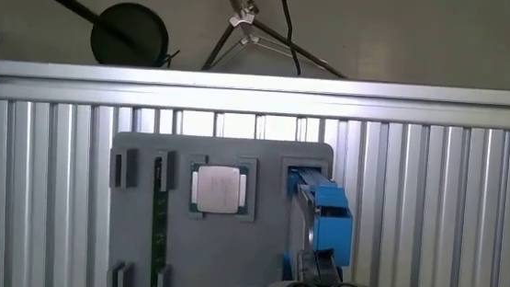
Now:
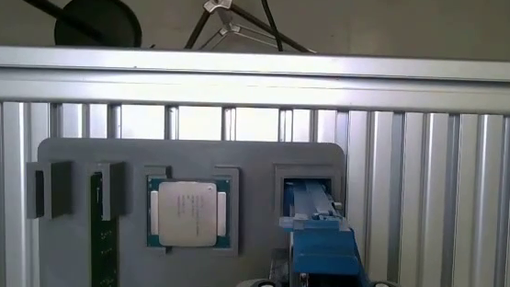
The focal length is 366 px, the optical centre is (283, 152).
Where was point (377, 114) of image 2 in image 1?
[368, 123]
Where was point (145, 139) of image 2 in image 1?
[191, 135]
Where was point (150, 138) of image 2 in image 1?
[194, 135]
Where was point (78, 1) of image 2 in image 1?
[114, 9]
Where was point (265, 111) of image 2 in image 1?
[285, 118]
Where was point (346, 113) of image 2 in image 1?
[346, 122]
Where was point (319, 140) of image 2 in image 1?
[324, 140]
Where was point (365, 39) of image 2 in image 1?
[374, 53]
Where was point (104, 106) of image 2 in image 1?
[163, 108]
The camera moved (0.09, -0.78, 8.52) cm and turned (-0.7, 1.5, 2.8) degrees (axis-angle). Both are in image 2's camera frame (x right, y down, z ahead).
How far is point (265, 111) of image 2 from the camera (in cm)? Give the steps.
Same point in image 1: (285, 118)
Lens distortion: small
Corrected for the turn = (285, 118) rotated by (0.7, -1.5, -2.8) degrees = (274, 114)
Disparity in x = 274 - 265 = 9 px, too small to triangulate
Depth by eye ≈ 25.5 cm
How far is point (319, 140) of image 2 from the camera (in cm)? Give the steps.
Same point in image 1: (324, 140)
Lens distortion: small
Corrected for the turn = (324, 140) rotated by (0.7, -1.5, -2.8) degrees = (314, 134)
Disparity in y = 134 - 140 = -6 px, too small to triangulate
Depth by eye ≈ 25.7 cm
